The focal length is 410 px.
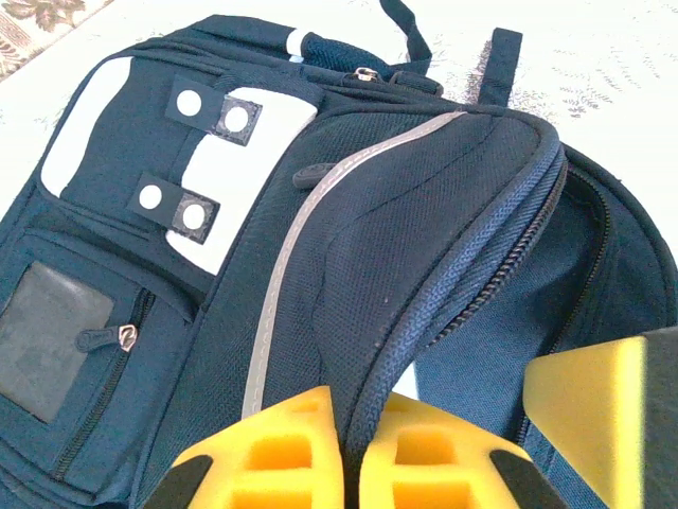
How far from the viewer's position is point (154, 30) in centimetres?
37.7

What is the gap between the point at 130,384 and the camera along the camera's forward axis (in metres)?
0.23

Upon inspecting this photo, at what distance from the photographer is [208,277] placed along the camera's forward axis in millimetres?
235

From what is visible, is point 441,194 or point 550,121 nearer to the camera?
point 441,194

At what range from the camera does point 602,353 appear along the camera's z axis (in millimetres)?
94

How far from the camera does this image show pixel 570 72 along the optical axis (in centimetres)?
34.1

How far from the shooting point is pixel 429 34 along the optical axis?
1.171ft

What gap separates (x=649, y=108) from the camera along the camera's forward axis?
12.99 inches

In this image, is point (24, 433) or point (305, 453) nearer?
point (305, 453)

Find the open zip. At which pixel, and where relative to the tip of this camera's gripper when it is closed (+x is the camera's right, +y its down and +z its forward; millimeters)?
[498, 255], offset (30, -34, -10)

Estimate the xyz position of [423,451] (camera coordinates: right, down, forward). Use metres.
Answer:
(0.014, 0.034, 0.072)

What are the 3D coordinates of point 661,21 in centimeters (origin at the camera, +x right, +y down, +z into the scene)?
(26.9, -19.7, 34.5)

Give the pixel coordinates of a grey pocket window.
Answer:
[54,329]

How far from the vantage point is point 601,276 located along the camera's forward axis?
0.19m

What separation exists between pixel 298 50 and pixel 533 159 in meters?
0.23

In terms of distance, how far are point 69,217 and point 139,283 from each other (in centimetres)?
7.5

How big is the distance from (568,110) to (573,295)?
0.706ft

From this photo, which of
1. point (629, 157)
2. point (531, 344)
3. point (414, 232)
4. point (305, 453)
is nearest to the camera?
point (305, 453)

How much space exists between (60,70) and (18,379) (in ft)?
0.94
